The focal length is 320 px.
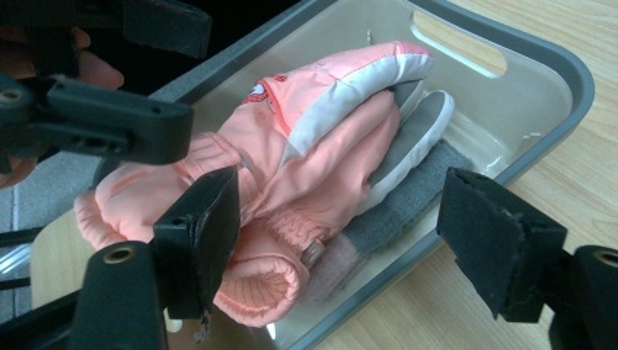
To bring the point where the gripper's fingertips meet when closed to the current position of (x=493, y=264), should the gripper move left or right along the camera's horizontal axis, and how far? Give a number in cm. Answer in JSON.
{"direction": "right", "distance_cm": 3.6}

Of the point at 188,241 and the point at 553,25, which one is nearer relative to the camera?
the point at 188,241

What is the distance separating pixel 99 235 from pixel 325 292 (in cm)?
13.6

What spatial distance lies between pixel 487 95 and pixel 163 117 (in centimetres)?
21.6

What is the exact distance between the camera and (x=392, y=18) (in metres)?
0.257

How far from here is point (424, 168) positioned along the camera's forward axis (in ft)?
0.783

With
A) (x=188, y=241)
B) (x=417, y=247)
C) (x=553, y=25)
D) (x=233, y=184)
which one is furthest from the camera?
(x=553, y=25)

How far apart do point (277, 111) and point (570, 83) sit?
15.4 centimetres

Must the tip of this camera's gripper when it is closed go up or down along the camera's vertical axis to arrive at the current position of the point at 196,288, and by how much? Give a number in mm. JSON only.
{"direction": "down", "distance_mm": 18}

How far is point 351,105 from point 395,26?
138mm

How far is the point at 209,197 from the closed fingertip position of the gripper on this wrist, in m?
0.048

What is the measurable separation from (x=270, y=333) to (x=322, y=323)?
107mm

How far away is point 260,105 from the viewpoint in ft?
0.535

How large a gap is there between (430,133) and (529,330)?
0.433 feet

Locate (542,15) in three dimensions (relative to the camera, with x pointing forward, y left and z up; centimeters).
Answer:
(29.2, -21.8, 14.8)

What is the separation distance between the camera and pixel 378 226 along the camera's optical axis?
0.223 metres

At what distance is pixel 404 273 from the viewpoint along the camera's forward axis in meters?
0.147

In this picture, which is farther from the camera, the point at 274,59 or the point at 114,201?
the point at 274,59

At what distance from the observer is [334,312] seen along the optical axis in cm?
13.6

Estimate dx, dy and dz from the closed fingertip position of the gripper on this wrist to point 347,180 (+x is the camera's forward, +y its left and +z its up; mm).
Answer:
(64, -13, 3)

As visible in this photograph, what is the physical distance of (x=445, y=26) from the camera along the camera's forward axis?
0.745 feet

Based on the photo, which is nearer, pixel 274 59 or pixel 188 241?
pixel 188 241

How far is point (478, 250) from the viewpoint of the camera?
82 millimetres

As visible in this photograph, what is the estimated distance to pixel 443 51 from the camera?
0.770 feet

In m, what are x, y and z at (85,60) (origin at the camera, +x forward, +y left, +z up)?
(0.159, 0.113, 0.058)

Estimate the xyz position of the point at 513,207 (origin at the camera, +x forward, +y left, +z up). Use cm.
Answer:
(7.4, -4.8, -0.8)

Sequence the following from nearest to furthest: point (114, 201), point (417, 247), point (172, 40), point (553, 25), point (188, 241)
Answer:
point (188, 241) < point (114, 201) < point (417, 247) < point (172, 40) < point (553, 25)
